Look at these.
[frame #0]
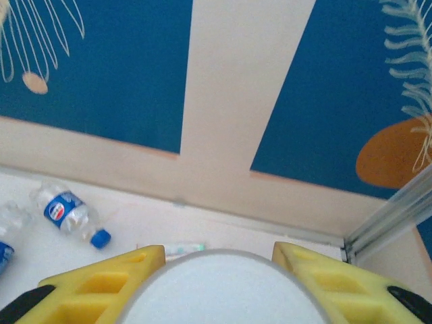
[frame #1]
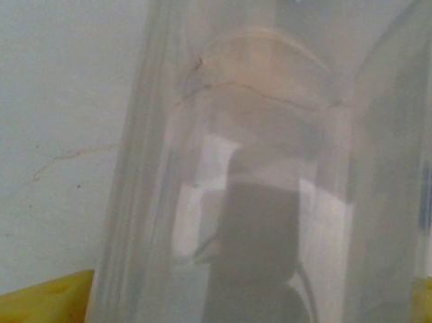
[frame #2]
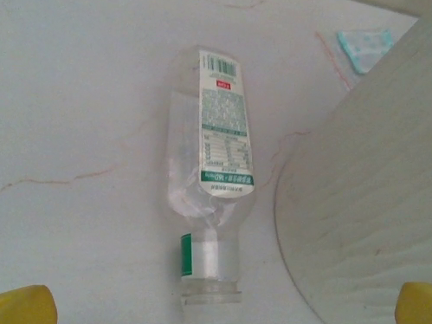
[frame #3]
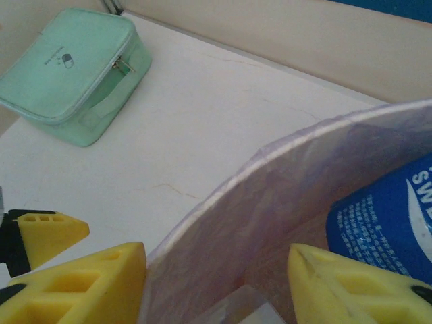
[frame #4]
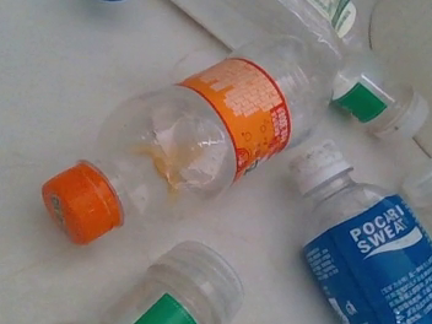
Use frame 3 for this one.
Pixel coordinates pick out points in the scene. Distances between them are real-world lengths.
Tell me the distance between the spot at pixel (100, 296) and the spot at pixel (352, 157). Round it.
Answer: approximately 0.11 m
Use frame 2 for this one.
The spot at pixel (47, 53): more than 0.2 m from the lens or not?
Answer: yes
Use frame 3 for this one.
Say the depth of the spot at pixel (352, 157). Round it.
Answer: approximately 0.12 m
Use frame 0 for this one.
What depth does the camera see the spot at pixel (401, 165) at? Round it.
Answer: approximately 0.40 m
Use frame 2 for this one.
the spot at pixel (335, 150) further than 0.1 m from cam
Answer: yes
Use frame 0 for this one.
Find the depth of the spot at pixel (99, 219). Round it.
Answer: approximately 0.49 m
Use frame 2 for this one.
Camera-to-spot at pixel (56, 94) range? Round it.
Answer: approximately 0.28 m
